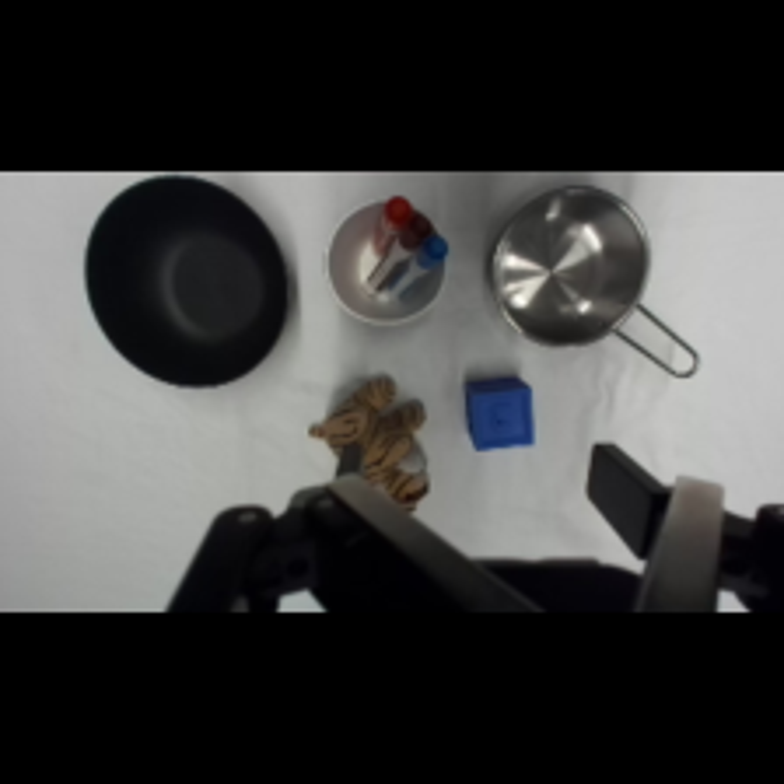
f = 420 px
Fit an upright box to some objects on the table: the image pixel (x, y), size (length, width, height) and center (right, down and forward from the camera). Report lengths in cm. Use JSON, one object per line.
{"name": "tiger plush toy", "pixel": [386, 439], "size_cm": [12.9, 8.5, 8.1], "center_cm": [-0.2, 4.9, 42.3]}
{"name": "stainless steel pan", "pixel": [572, 264], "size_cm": [19.7, 13.2, 4.5], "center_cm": [17.8, -8.9, 40.3]}
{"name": "black bowl", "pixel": [187, 281], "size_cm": [18.2, 17.1, 5.0], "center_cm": [-18.9, -10.1, 41.2]}

